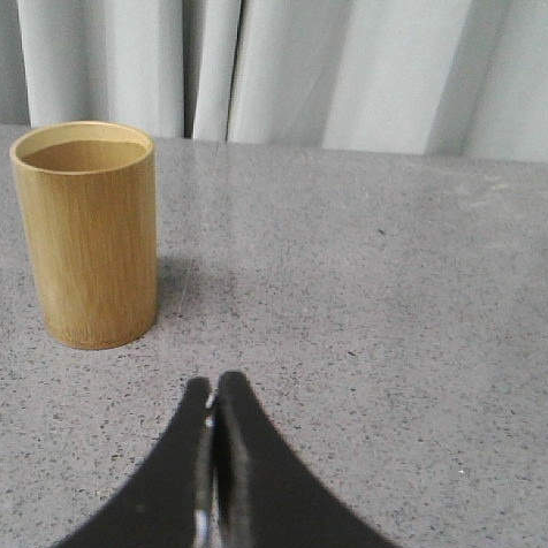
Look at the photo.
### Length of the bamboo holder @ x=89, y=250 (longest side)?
146 millimeters

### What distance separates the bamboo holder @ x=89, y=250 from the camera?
329 millimeters

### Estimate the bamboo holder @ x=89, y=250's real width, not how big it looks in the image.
77 millimeters

